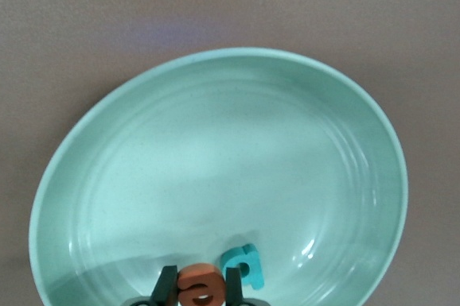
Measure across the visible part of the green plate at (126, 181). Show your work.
Actual span ≈ 18.5 cm
Edge pixels: (41, 179), (407, 192)
Span in pixels = √((407 - 41)² + (192 - 179)²) = 366 px
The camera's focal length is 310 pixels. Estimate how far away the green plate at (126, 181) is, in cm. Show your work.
Depth = focal length × actual span / span in pixels = 310 × 18.5 / 366 = 15.7 cm
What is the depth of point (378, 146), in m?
0.166
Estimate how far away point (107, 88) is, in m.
0.145
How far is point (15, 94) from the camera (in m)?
0.138
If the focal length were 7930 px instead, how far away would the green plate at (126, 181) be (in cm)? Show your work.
Depth = focal length × actual span / span in pixels = 7930 × 18.5 / 366 = 400.8 cm
